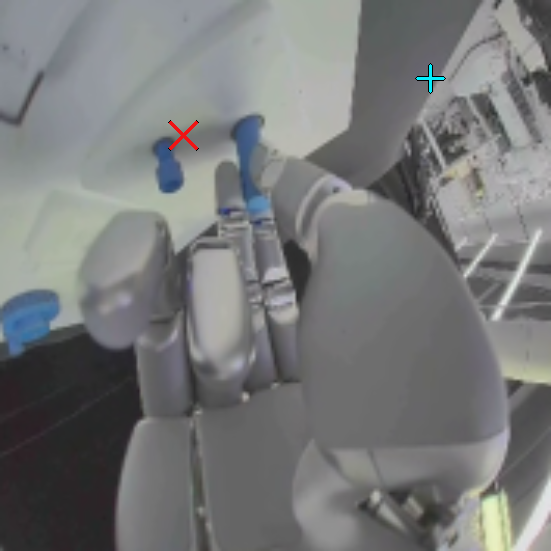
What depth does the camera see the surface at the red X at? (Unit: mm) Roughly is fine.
roughly 111 mm
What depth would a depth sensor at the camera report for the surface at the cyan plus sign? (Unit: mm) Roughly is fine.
roughly 192 mm
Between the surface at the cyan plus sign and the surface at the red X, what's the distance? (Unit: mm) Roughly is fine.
roughly 274 mm
